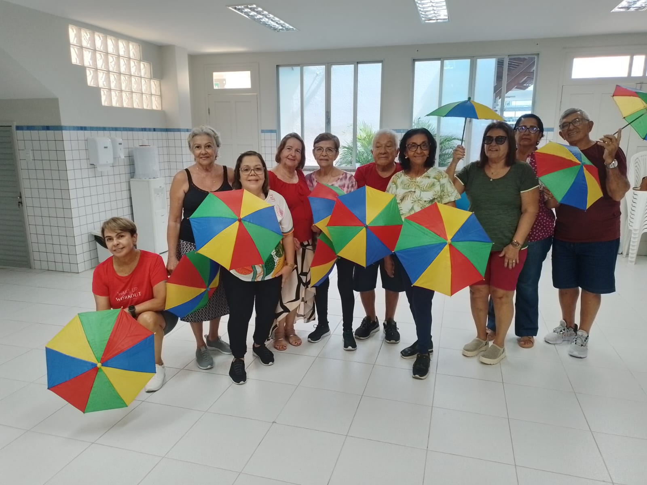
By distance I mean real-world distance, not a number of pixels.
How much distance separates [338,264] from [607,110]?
4.98 m

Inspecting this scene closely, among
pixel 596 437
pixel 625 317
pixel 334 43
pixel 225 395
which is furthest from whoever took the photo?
pixel 334 43

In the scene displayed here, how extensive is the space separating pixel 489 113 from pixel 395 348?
5.25 ft

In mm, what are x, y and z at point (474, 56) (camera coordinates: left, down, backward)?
(-2087, -2580, -5949)

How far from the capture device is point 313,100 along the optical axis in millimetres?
6832

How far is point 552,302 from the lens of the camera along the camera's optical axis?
12.7 feet

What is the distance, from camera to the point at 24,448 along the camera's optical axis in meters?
1.97

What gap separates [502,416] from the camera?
2174 millimetres

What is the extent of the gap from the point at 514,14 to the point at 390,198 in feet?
11.9

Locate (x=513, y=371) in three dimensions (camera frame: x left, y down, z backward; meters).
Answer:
(-1.16, 0.79, -2.62)

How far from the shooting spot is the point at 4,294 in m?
4.04

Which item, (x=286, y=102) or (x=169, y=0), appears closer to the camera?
(x=169, y=0)

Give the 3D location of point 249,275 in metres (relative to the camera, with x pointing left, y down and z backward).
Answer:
(0.41, 0.18, -2.36)

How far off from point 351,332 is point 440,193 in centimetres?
112

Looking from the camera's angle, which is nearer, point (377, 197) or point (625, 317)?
point (377, 197)

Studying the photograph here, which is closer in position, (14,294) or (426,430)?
(426,430)

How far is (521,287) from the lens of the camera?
9.23 feet

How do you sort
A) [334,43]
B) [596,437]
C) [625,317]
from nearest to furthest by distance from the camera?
[596,437], [625,317], [334,43]

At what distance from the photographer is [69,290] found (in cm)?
420

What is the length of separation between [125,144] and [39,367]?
11.4ft

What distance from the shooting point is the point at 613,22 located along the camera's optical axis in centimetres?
486

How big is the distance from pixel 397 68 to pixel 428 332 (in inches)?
188

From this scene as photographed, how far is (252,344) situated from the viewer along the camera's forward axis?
296 cm
